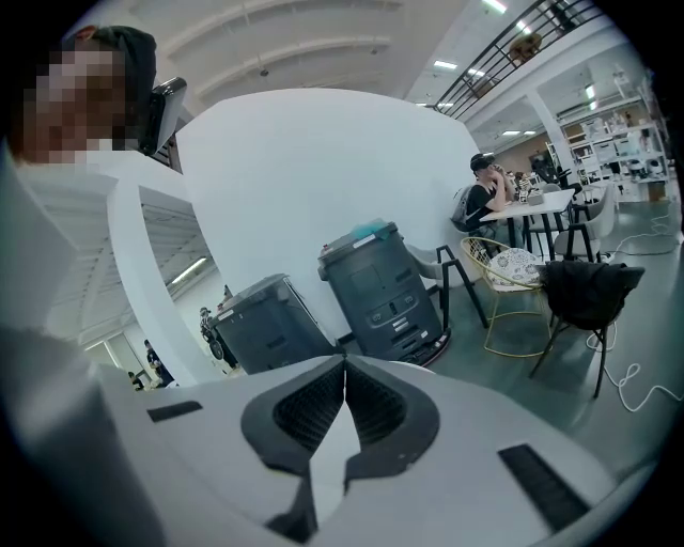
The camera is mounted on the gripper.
What's the straight distance from the point at (315, 201) over to the point at (331, 244)?
Options: 9.9 feet | 5.0 feet | 2.5 feet
-> 2.5 feet
For this photo, is the point at (331, 244) or the point at (485, 296) closer to the camera?
Options: the point at (331, 244) | the point at (485, 296)
-> the point at (331, 244)
what depth is the point at (344, 291) at
Options: 3.3 feet | 2.3 feet | 1.6 feet | 1.1 feet
-> 3.3 feet
In terms of depth, which comes first from the camera: the point at (246, 192) or the point at (467, 274)?
Options: the point at (246, 192) | the point at (467, 274)
-> the point at (467, 274)
Please tell me the depth of the point at (315, 201) as seen from the camera.
Options: 7.4 feet | 2.3 feet | 3.4 feet | 5.0 feet
-> 5.0 feet
In three-dimensional space, how far apart are the point at (344, 291) and the point at (453, 149)?
Options: 13.1 feet | 8.1 feet | 3.1 feet | 5.0 feet
-> 8.1 feet
How far does the point at (453, 149) lie from the point of view of this shot?
Options: 5.4 feet | 8.6 feet
-> 5.4 feet
What's the spatial distance between the point at (246, 192) and the point at (467, 274)?
Options: 7.0 feet | 4.7 feet
-> 7.0 feet
